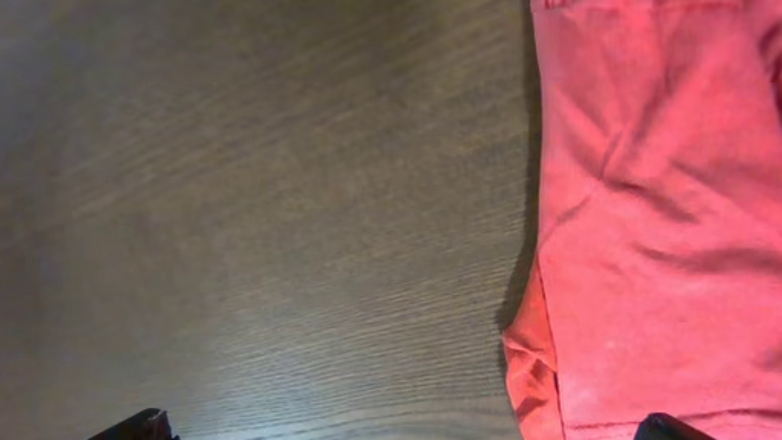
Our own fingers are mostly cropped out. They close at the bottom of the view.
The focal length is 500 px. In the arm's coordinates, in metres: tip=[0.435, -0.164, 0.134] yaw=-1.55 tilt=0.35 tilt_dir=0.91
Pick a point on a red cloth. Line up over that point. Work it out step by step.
Red cloth: pixel (707, 312)
Going straight down, the gripper lands at: (486, 270)
Offset right in the picture ≈ 0.090 m
Offset up in the picture ≈ -0.009 m
Picture right, in the arm's axes = (cos(yaw), sin(yaw)) = (cos(-1.55), sin(-1.55)) = (0.021, -1.000)
Picture up, in the arm's axes = (-sin(yaw), cos(yaw)) = (1.000, 0.021)
Move = offset right × picture right + offset up × picture up = 0.090 × (0.021, -1.000) + (-0.009) × (1.000, 0.021) = (-0.007, -0.090) m
Target = tip + move = (0.435, -0.164) + (-0.007, -0.090) = (0.428, -0.254) m
Length of the move = √((-0.007)² + (-0.090)²) = 0.090 m
Lined up before moving (within 0.02 m)? 0.090 ≥ 0.02, so no
